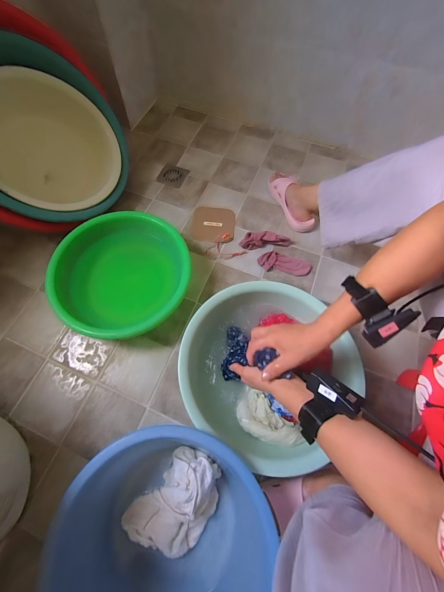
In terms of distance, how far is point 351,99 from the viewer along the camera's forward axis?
2.788ft

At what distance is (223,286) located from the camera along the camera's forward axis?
0.769m

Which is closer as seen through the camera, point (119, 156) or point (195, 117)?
point (119, 156)

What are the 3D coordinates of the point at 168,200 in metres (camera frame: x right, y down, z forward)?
(-0.198, -0.351, 0.873)

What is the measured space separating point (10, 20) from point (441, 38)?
43.67 inches

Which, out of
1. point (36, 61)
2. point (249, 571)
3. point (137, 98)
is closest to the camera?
point (249, 571)

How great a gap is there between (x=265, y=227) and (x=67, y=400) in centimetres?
76.8

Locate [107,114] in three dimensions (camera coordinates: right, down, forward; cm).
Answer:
(-37.0, -58.8, 75.1)

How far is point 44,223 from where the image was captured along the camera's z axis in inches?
25.41

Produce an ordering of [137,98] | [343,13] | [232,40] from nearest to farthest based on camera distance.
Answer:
[343,13] → [232,40] → [137,98]

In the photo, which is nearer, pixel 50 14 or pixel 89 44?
pixel 50 14

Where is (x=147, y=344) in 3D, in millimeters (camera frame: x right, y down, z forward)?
(-209, 127, 682)

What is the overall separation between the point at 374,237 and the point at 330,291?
0.237 metres

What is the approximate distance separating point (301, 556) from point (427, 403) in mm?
209

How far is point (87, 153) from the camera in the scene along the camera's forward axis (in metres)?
0.770

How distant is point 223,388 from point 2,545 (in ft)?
1.794

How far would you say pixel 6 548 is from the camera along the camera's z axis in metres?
0.505

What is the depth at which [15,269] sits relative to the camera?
2.416ft

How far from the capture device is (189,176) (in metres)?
0.923

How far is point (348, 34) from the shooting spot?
28.22 inches

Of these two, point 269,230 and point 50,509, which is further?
point 269,230

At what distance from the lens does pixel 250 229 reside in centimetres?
84.1

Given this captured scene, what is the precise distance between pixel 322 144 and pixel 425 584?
1.175 metres
